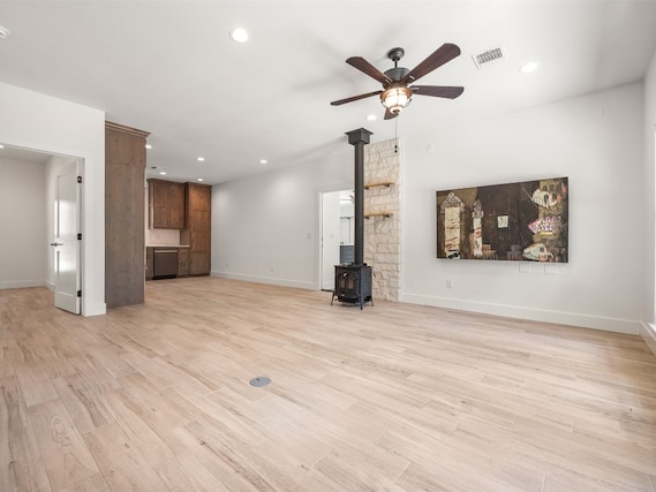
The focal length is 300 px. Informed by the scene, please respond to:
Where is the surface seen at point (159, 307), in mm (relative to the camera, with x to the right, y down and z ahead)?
(-2604, 941, 4476)

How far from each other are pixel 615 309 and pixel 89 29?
5.98 m

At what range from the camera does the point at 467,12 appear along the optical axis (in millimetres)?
2376

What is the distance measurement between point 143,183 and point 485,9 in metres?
4.79

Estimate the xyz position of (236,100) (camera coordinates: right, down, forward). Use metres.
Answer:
(-1.17, -1.86, 3.76)

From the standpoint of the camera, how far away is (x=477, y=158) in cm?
444

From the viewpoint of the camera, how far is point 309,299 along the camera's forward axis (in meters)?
5.43

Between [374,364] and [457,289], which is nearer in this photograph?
[374,364]

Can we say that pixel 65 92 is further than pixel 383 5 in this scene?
Yes

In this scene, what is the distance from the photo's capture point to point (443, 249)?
466 centimetres

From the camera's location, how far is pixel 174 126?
4.52m

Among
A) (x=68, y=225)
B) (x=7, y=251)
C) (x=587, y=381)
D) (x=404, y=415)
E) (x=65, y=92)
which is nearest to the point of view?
(x=404, y=415)

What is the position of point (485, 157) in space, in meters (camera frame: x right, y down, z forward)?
(2.24, -1.27, 4.38)

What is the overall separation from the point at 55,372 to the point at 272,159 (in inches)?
206

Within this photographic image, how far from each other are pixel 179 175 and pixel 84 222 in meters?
4.37

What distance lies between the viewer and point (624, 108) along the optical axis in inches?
138

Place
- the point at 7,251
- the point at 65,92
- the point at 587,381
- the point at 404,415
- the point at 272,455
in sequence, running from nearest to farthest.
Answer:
the point at 272,455 < the point at 404,415 < the point at 587,381 < the point at 65,92 < the point at 7,251

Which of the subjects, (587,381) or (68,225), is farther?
(68,225)

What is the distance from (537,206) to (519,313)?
1417mm

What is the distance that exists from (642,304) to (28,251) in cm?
1045

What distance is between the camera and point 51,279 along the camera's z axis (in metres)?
5.96

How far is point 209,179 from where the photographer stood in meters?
8.25

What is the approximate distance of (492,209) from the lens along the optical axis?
420 centimetres
